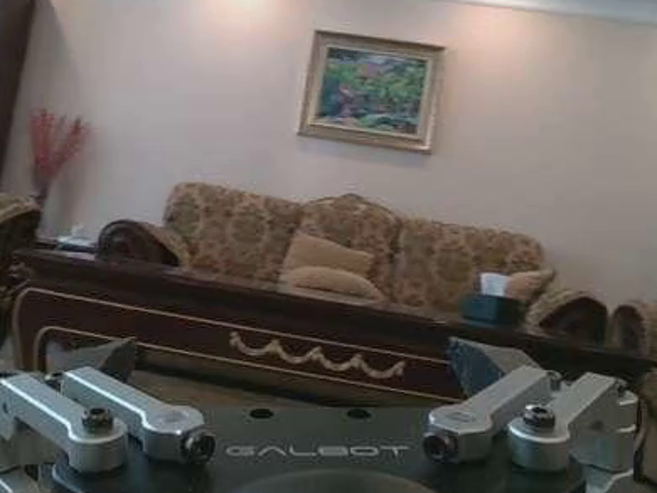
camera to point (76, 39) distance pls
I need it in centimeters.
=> I'd estimate 396.6 cm.
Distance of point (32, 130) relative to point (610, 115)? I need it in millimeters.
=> It comes to 3387 mm.
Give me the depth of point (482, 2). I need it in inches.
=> Roughly 156.5 in from the viewpoint.
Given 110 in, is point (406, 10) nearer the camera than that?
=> no
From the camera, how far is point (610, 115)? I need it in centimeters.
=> Somewhere near 393.5 cm.
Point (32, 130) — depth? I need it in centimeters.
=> Depth: 372.1 cm.
